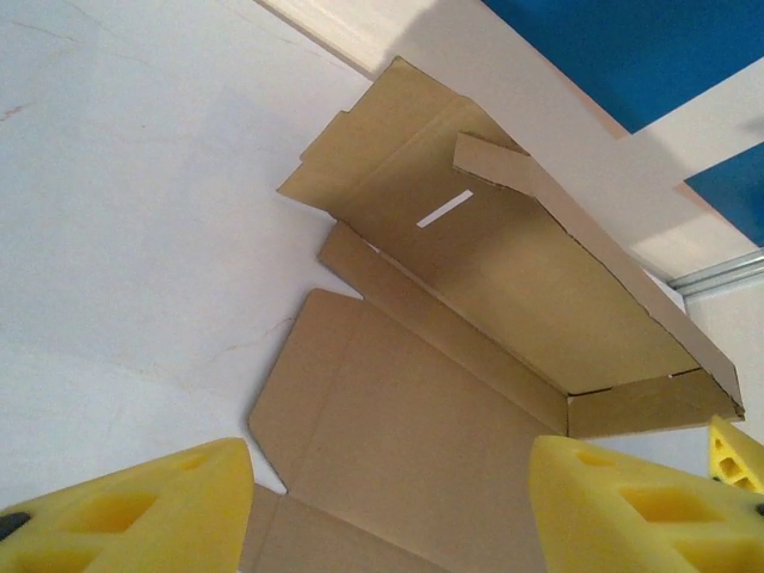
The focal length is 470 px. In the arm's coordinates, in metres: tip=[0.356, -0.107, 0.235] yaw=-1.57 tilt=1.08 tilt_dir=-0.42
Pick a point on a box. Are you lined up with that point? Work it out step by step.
Box: at (505, 327)
Spot straight below the gripper: (140, 505)
Gap right in the image ≈ 0.280 m
Gap up in the image ≈ 0.160 m
Image right, in the arm's axes = (cos(yaw), sin(yaw)) = (cos(-1.57), sin(-1.57)) = (0.001, -1.000)
Image up, in the arm's axes = (-sin(yaw), cos(yaw)) = (1.000, 0.001)
Move = gap right × image right + gap up × image up = 0.280 × (0.001, -1.000) + 0.160 × (1.000, 0.001) = (0.160, -0.280) m
Goal = tip + move = (0.356, -0.107) + (0.160, -0.280) = (0.516, -0.387) m
Length of the move = √(0.160² + (-0.280)²) = 0.322 m
Lined up (within 0.02 m)? 0.322 ≥ 0.02, so no
